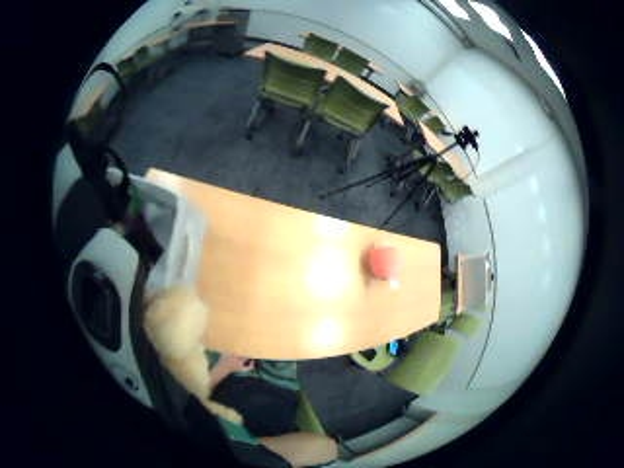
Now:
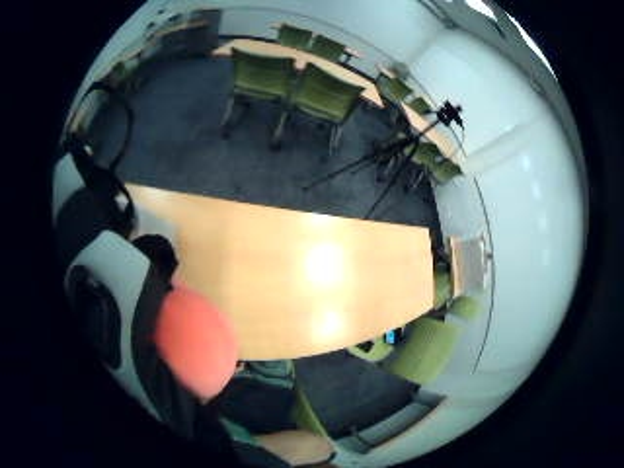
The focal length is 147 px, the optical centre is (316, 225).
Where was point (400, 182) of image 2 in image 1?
[413, 198]
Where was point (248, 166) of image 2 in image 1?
[269, 169]
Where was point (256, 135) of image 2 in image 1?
[278, 140]
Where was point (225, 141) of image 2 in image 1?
[247, 142]
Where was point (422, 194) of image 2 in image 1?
[432, 211]
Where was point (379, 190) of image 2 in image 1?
[392, 205]
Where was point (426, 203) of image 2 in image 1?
[435, 221]
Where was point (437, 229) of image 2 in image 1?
[444, 246]
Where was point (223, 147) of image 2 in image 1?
[245, 147]
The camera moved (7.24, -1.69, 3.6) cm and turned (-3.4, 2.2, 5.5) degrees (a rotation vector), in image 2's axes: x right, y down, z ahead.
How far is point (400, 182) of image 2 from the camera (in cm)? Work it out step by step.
Match in image 1: (413, 198)
Lens distortion: too large to triangulate
Estimated depth ~ 205.4 cm
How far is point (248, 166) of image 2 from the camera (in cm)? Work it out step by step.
Match in image 1: (269, 169)
Lens distortion: too large to triangulate
Estimated depth ~ 118.1 cm
